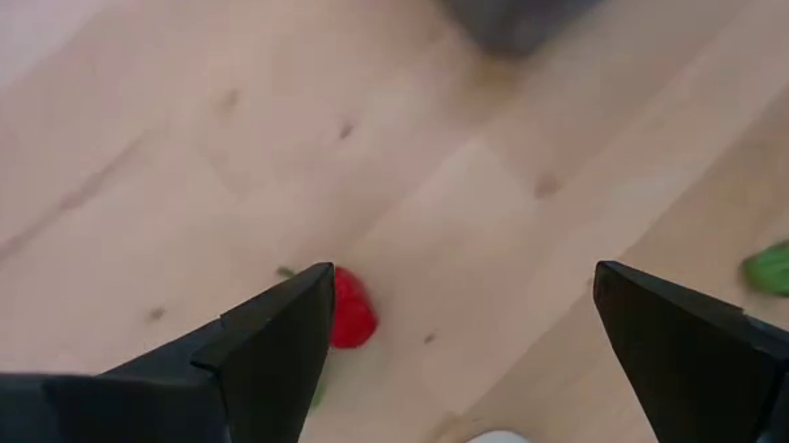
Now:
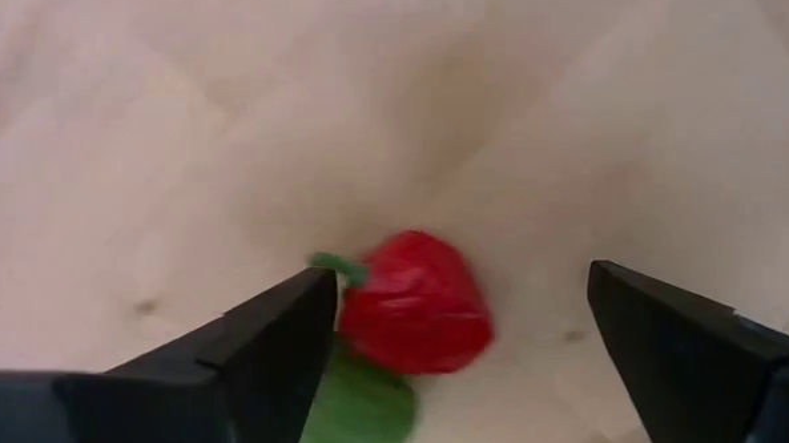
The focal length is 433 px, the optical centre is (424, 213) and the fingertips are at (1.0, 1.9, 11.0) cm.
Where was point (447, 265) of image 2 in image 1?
[354, 285]
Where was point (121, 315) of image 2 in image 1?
[137, 321]
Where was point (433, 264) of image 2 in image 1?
[347, 282]
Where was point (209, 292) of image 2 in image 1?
[202, 303]
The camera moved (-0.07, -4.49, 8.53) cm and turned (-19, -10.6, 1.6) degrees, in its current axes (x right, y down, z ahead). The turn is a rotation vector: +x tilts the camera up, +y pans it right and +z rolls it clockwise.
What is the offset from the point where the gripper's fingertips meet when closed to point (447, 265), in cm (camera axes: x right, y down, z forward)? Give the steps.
Same point in image 1: (354, 285)
Lens distortion: small
Corrected for the turn = (354, 285) rotated by (19, 10.6, -1.6) degrees = (435, 140)
Parallax in y = 140 − 265 = -125 px
Pixels from centre = 140 − 213 = -73 px
Depth = (focal length × move down − pixels from centre × move ahead) ÷ parallax = (433 × (-4.49) − (-73) × 8.53) ÷ (-125) = (-1944.17 − (-622.69)) ÷ (-125) = -1321.48 ÷ (-125) = 10.6 cm
Right of the camera = (x − centre x) × depth ÷ focal length = (447 − 424) × 10.6 ÷ 433 = 0.6 cm
Down from the camera = (y − centre y) × depth ÷ focal length = (265 − 213) × 10.6 ÷ 433 = 1.3 cm
From the fingertips = (right, down, depth) − fingertips = (0.6, 1.3, 10.6) − (1.0, 1.9, 11.0) = (-0.4, -0.6, -0.4) cm
Between the fingers? yes
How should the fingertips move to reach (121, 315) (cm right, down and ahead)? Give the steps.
Same point in image 1: (137, 321)
Lens distortion: small
Corrected for the turn = (137, 321) rotated by (19, 10.6, -1.6) degrees = (248, 178)
Parallax in y = 178 − 315 = -137 px
Pixels from centre = 178 − 213 = -35 px
Depth = (focal length × move down − pixels from centre × move ahead) ÷ parallax = (433 × (-4.49) − (-35) × 8.53) ÷ (-137) = (-1944.17 − (-298.55)) ÷ (-137) = -1645.62 ÷ (-137) = 12.0 cm
Right of the camera = (x − centre x) × depth ÷ focal length = (121 − 424) × 12.0 ÷ 433 = -8.4 cm
Down from the camera = (y − centre y) × depth ÷ focal length = (315 − 213) × 12.0 ÷ 433 = 2.8 cm
From the fingertips = (right, down, depth) − fingertips = (-8.4, 2.8, 12.0) − (1.0, 1.9, 11.0) = (-9.4, 0.9, 1.0) cm
Between the fingers? no
